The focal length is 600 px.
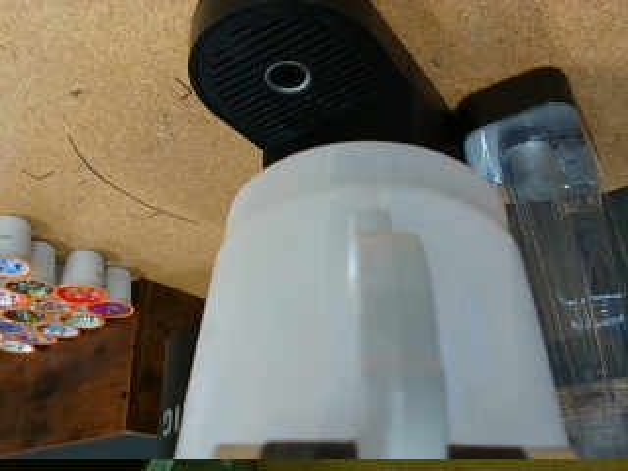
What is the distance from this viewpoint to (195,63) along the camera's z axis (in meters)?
0.35

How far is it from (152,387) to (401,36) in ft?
1.55

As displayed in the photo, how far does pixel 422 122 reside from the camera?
37.5 cm

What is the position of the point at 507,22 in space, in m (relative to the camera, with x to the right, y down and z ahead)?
(0.113, -0.131, 0.372)

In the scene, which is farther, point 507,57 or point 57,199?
point 57,199

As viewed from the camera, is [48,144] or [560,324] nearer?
[560,324]

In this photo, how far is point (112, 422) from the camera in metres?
0.64

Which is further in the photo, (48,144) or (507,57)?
(48,144)

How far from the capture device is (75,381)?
27.62 inches

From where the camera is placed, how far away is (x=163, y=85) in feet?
1.35

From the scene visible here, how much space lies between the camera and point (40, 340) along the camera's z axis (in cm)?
74.6

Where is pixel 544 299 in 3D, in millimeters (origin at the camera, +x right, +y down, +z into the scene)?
(135, 40, 368)

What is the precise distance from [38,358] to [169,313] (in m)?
0.20

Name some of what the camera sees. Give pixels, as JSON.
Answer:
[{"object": "cup", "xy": [364, 314]}]

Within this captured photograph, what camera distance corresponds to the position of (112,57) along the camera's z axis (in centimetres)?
38.6

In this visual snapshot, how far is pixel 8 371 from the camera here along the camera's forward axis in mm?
792

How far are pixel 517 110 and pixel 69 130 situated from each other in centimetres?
32.2

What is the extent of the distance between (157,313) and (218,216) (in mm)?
189
